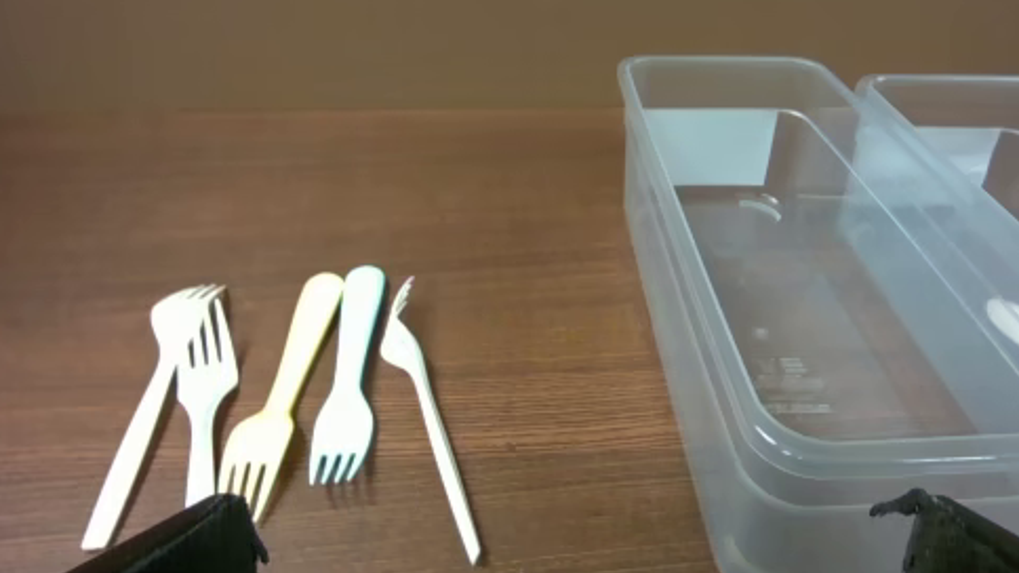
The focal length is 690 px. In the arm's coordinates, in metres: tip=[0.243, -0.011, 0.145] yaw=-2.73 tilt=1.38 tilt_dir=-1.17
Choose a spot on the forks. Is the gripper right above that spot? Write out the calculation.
Forks: pixel (268, 411)
Where the gripper would land: below the image
Error right in the image ~ -0.138 m
Error up in the image ~ 0.158 m
Image right, in the arm's axes = (cos(yaw), sin(yaw)) = (cos(-2.73), sin(-2.73)) = (-0.916, -0.400)
Image up, in the arm's axes = (-sin(yaw), cos(yaw)) = (0.400, -0.916)
Move = error right * image right + error up * image up = -0.138 * (-0.916, -0.400) + 0.158 * (0.400, -0.916) = (0.190, -0.090) m
New position = tip + move = (0.243, -0.011) + (0.190, -0.090) = (0.433, -0.101) m
Distance to move = sqrt(0.190**2 + (-0.090)**2) = 0.210 m
Lined up (within 0.02 m)? 0.210 >= 0.02, so no
